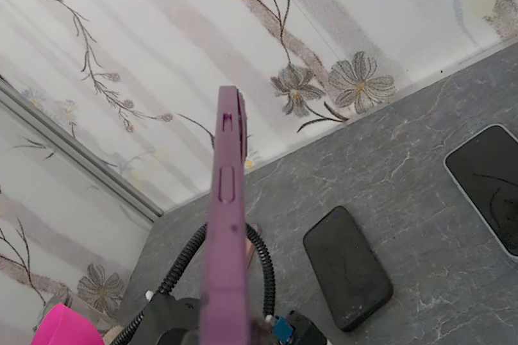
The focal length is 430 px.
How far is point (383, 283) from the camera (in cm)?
46.7
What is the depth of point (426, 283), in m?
0.441
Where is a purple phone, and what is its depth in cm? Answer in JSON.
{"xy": [225, 326], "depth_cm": 7.1}
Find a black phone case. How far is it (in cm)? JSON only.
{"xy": [353, 281], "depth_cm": 49.6}
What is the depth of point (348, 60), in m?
0.698
